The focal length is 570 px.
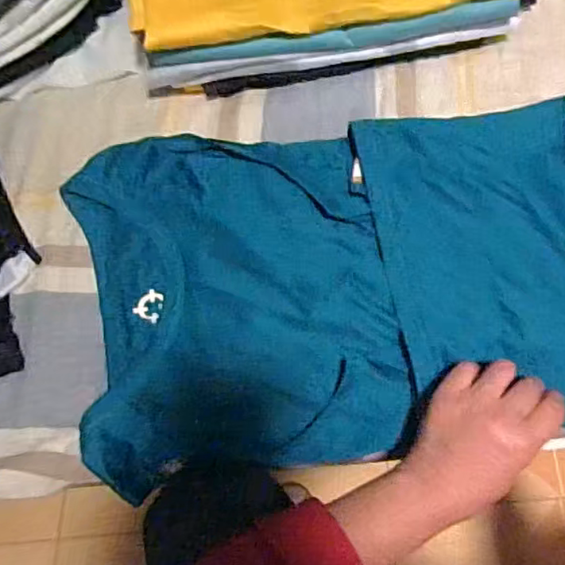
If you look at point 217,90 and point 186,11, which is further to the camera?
point 217,90

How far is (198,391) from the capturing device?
1.559 ft

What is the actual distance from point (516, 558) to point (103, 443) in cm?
62.4

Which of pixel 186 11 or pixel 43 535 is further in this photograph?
pixel 43 535

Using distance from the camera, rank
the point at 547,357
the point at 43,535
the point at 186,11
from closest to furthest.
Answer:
the point at 547,357 → the point at 186,11 → the point at 43,535

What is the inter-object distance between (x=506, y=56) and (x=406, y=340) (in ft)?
1.036

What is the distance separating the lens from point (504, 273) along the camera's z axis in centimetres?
43.7

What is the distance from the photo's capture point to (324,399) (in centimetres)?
45.0

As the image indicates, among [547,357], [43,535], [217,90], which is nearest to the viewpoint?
[547,357]

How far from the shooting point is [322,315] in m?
0.464

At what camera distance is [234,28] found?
20.61 inches

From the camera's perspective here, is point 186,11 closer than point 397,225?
No

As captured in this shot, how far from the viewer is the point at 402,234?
0.467 m

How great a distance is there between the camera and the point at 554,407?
0.372 meters

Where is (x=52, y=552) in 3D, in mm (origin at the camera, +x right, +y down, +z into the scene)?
(-330, 404, 889)

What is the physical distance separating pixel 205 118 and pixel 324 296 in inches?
8.93

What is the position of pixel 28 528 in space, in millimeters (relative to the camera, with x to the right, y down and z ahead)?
(-368, 370, 902)

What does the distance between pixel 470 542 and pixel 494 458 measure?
504 mm

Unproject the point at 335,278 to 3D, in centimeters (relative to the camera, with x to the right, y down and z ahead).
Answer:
(4.8, -0.2, 46.9)

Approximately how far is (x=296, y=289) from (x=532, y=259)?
0.639ft

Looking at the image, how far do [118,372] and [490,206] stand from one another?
13.10 inches

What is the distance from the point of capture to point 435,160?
0.472 metres

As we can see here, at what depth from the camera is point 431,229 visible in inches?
18.19
